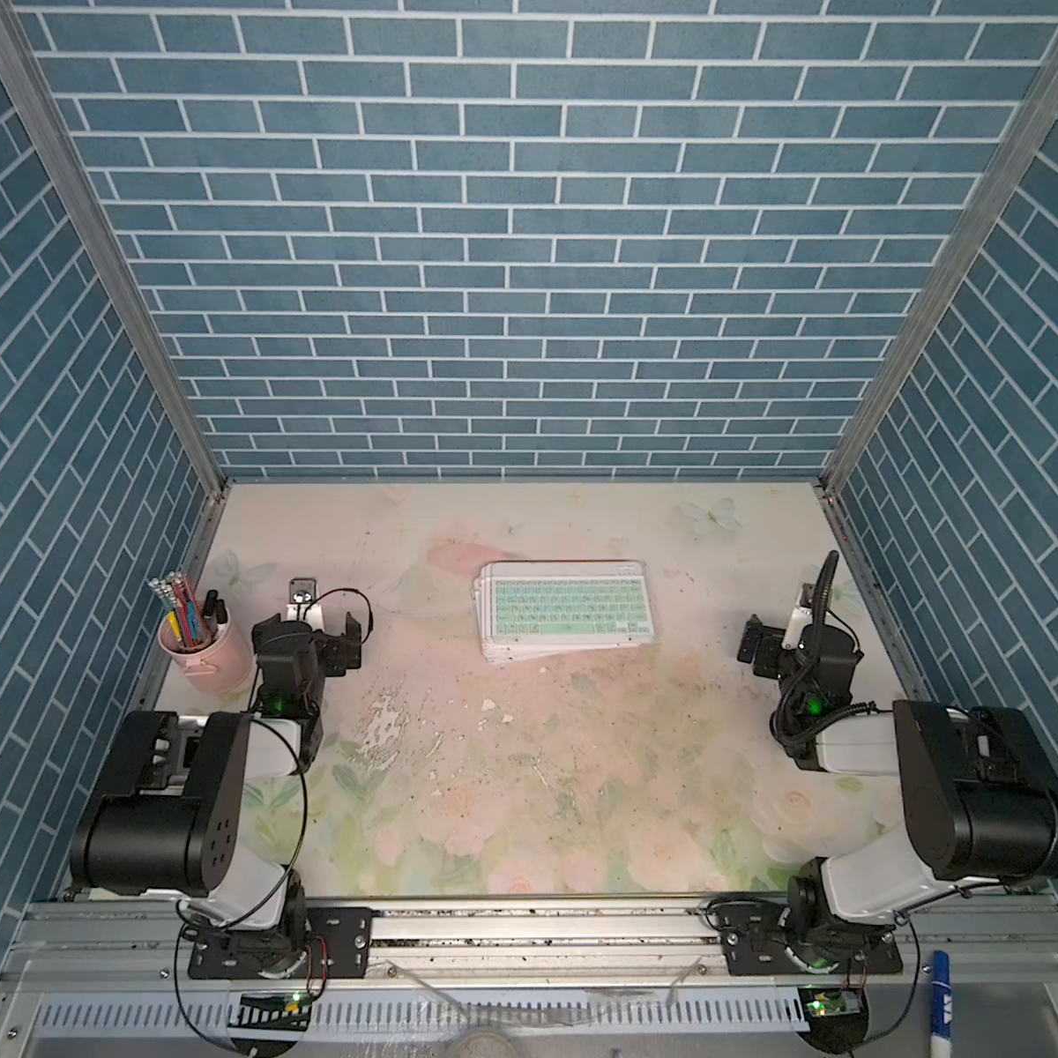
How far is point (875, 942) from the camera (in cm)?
68.3
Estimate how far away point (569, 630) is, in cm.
99.2
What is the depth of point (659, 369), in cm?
107.9
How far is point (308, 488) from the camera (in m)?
1.237
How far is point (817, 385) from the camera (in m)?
1.114
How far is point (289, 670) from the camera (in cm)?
71.4
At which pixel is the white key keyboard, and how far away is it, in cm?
(495, 653), 98.6 cm
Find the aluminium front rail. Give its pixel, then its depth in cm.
(1017, 944), 77.3 cm
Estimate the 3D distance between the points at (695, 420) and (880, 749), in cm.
70.7
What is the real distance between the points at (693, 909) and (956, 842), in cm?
41.9
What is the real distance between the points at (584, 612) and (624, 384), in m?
0.399
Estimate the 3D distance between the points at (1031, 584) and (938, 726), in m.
0.448
